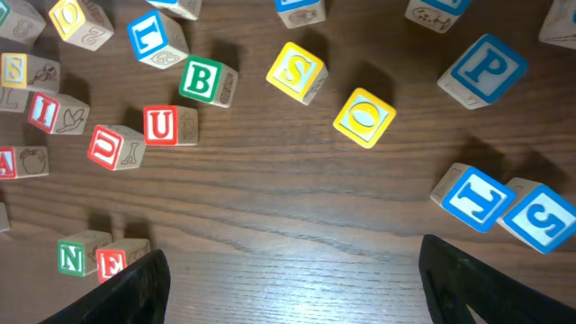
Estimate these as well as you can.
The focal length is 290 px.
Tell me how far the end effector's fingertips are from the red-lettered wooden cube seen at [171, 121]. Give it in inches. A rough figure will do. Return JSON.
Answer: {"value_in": 7}
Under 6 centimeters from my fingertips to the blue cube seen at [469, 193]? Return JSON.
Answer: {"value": false}
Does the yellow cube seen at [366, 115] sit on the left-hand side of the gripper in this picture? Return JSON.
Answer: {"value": false}
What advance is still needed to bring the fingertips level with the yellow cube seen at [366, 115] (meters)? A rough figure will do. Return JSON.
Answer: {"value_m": 0.11}
